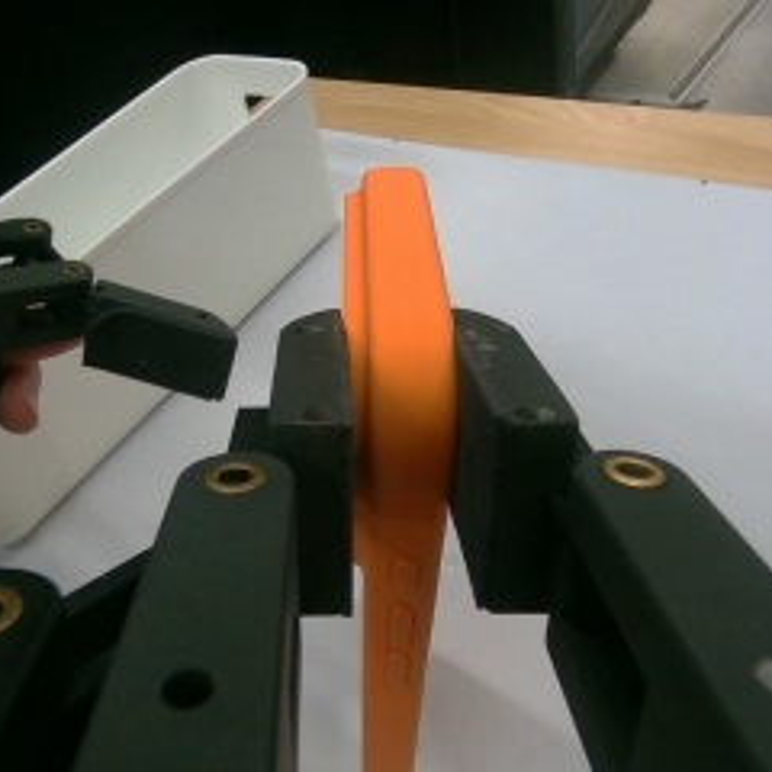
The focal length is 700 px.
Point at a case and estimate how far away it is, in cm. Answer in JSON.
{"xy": [400, 323], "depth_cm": 9.2}
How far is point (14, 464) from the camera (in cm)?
30.0
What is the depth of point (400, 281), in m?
0.099
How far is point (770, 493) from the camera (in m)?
0.247
